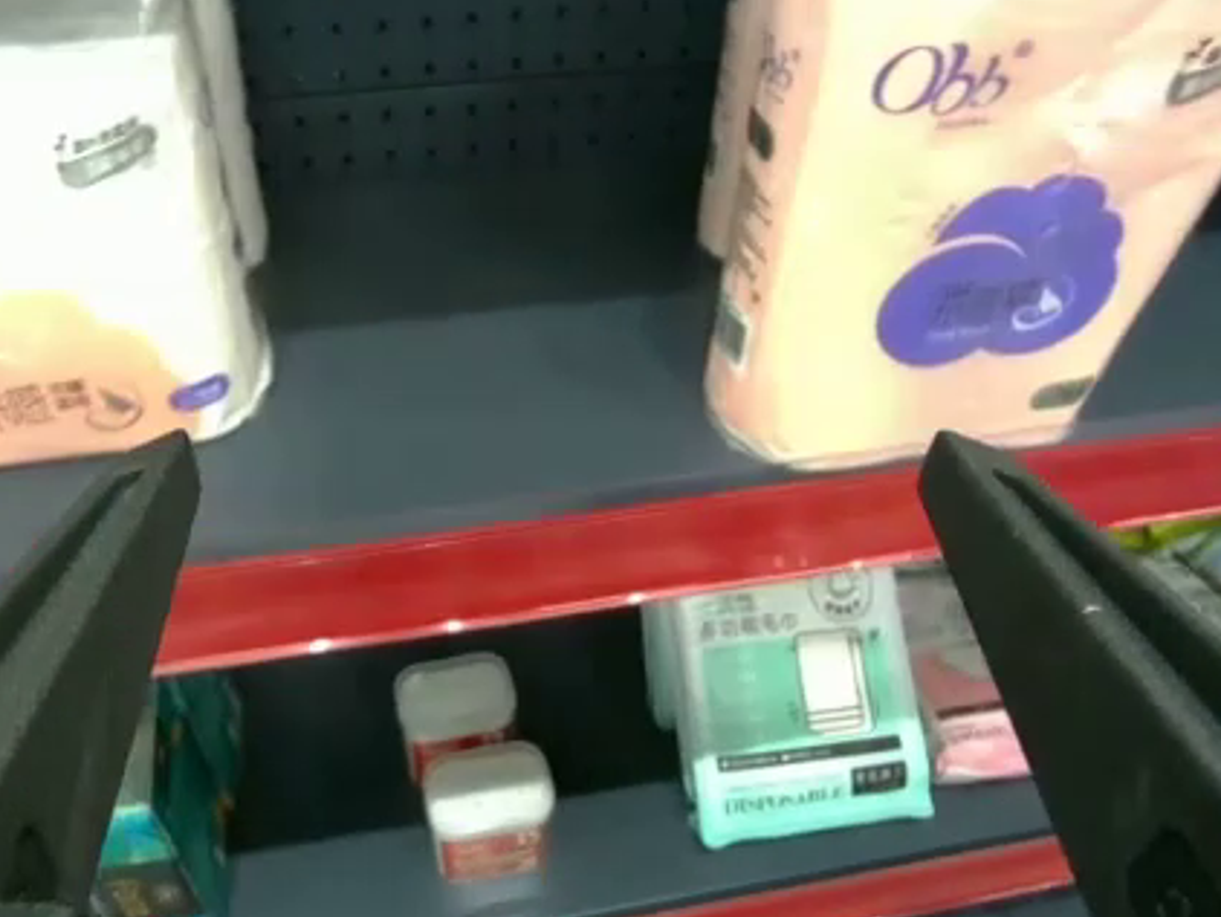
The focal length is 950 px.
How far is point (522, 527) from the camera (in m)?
0.359
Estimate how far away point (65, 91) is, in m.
0.294
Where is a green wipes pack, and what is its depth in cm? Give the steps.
Pixel: (800, 730)
Opposite edges: (677, 729), (914, 689)
Size in pixels = √((914 − 677)² + (729 − 689)²) = 240 px
True size ≈ 17.8 cm
Distance from the camera = focal length × true size / size in pixels = 950 × 17.8 / 240 = 70.5 cm
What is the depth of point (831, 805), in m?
0.677
